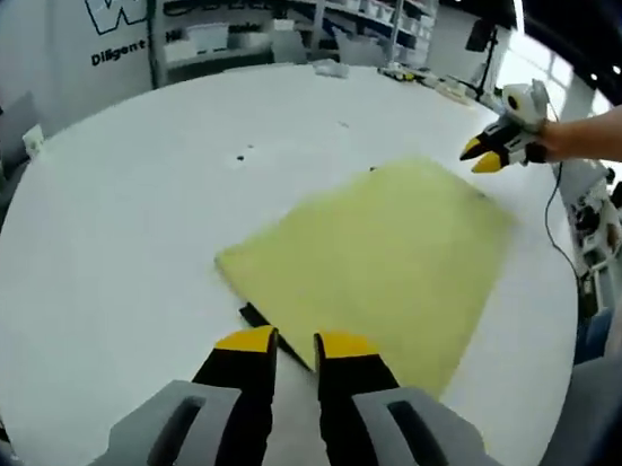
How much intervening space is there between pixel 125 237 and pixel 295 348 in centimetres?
20.5

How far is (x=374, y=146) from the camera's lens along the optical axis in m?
0.39

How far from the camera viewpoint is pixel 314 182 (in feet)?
0.97

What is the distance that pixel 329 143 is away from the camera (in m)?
0.37

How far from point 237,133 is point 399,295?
1.111 feet

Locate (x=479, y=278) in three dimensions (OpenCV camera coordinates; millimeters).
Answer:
(197, 54, 226)

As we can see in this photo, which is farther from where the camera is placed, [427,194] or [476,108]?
[476,108]

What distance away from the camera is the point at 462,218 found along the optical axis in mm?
290

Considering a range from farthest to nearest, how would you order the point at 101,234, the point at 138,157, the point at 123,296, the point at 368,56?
1. the point at 368,56
2. the point at 138,157
3. the point at 101,234
4. the point at 123,296

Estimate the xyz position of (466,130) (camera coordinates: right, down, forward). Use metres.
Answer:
(0.514, -0.327, 0.609)

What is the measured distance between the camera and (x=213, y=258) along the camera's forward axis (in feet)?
0.67

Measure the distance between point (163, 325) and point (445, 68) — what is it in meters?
5.48

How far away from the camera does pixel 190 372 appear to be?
0.14 metres

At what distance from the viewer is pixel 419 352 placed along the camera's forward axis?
0.17 meters

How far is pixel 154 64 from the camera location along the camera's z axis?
1.41 meters

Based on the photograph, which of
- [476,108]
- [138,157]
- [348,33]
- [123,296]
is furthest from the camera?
[348,33]

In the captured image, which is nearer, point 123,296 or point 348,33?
point 123,296

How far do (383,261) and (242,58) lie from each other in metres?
2.48

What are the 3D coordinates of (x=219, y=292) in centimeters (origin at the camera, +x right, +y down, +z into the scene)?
(-7.5, 5.0, 18.4)

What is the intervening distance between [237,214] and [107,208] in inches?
7.09

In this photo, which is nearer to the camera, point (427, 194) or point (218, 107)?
point (427, 194)

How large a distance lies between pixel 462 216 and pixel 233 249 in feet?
0.99

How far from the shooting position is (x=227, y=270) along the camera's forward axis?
19.6cm
